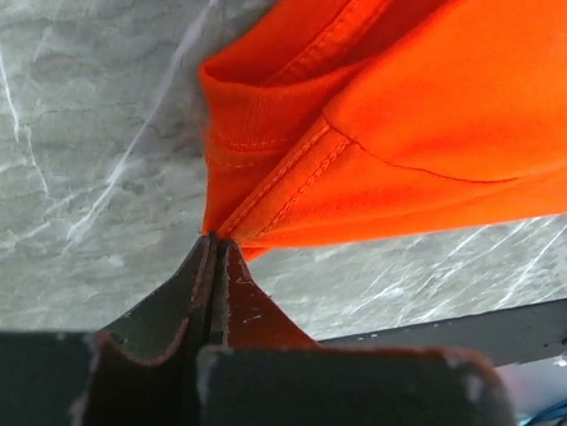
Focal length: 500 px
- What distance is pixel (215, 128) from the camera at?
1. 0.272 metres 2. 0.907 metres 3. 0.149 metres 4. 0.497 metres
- 3.
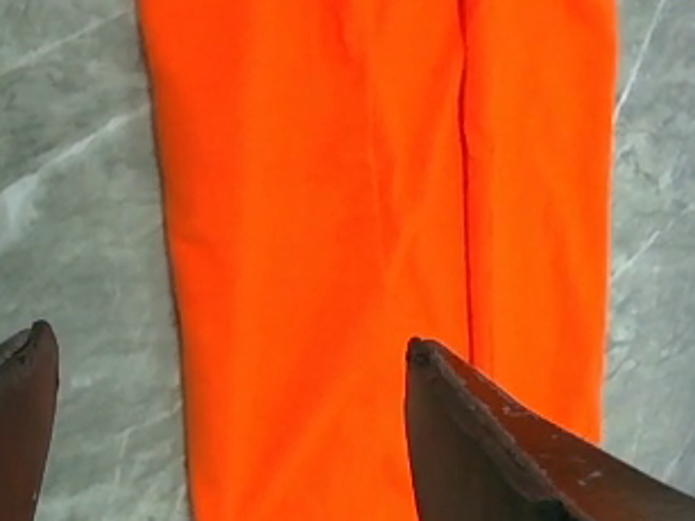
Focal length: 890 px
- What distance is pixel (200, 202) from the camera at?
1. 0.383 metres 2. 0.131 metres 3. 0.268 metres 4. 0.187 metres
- 3.
